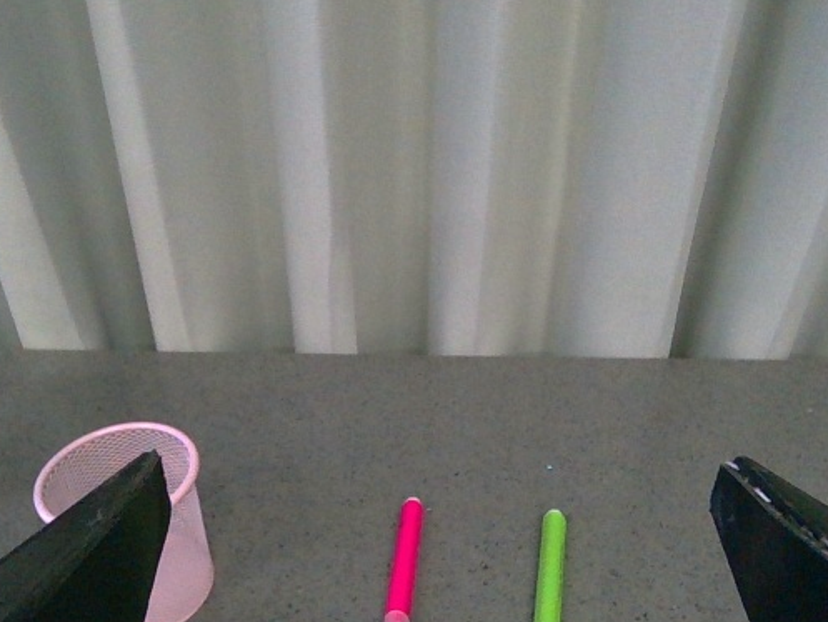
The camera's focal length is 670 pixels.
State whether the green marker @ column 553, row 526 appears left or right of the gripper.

right

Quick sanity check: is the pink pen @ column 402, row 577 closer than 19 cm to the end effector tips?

no

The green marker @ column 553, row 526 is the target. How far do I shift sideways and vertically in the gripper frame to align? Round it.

11 cm right / 27 cm down

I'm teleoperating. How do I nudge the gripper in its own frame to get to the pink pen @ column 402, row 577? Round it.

1 cm right / 27 cm down / 20 cm forward

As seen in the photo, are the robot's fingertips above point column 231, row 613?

yes

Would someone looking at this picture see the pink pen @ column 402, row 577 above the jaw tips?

no

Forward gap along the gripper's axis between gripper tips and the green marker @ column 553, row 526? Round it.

24 cm

